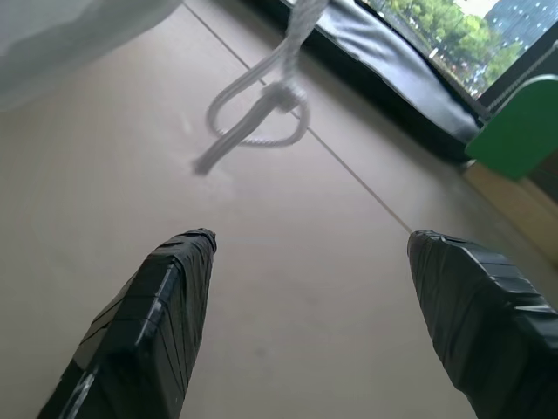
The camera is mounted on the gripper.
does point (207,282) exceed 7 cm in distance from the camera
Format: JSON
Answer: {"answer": true}
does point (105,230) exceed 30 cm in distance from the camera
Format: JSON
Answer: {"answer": false}
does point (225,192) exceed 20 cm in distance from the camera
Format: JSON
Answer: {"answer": false}
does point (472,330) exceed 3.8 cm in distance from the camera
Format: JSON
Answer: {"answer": true}
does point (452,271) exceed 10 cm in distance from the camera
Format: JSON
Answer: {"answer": false}
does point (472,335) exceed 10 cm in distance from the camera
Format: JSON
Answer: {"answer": false}
